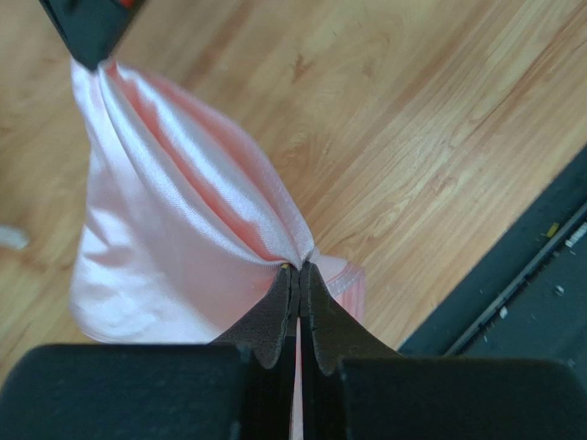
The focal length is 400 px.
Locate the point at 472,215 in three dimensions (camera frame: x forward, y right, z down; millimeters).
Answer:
(304, 139, -3)

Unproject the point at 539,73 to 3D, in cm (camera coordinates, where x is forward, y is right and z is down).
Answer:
(29.2, 18.5, -11.0)

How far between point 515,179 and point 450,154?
0.05m

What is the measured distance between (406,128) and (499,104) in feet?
0.23

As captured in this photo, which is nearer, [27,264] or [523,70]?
[523,70]

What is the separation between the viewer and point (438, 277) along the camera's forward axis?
0.31 metres

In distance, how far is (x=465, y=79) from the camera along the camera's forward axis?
0.30 m

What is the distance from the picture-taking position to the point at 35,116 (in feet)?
1.13

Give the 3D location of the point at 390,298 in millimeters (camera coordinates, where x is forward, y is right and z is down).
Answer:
(315, 78, 63)

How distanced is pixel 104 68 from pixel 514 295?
1.046ft

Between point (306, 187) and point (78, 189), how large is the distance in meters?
0.20

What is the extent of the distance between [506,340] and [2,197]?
440 millimetres

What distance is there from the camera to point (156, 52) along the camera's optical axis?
32.8 centimetres

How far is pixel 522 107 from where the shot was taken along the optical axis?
0.29 m

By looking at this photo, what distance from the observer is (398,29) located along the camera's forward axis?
0.995ft

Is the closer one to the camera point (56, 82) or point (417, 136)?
point (417, 136)

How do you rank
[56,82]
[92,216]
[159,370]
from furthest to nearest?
1. [56,82]
2. [92,216]
3. [159,370]

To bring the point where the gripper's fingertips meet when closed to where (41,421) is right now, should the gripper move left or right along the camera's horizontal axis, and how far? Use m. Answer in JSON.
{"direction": "left", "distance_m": 0.021}

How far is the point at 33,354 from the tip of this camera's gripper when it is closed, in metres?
0.12

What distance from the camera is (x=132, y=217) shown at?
0.824 ft

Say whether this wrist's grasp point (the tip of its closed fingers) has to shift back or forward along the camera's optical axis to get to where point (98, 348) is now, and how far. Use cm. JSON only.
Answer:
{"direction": "back", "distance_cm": 11.6}

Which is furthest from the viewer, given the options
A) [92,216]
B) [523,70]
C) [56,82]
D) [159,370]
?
[56,82]

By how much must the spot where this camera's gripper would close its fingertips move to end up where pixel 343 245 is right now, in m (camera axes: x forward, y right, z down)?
(0.168, 0.038, 0.000)

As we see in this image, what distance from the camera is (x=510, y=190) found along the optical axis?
0.30 metres

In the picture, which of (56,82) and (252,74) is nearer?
(252,74)

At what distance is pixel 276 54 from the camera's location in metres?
0.32

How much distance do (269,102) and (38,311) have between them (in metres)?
0.27
